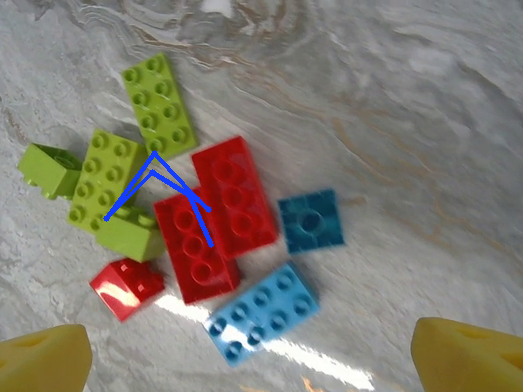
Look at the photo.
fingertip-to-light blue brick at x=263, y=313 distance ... 4.0in
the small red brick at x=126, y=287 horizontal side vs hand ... left
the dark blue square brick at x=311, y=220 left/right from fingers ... right by 1.3in
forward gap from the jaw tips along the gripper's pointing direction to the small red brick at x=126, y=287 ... 3.5in
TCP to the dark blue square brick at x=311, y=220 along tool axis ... 3.7in
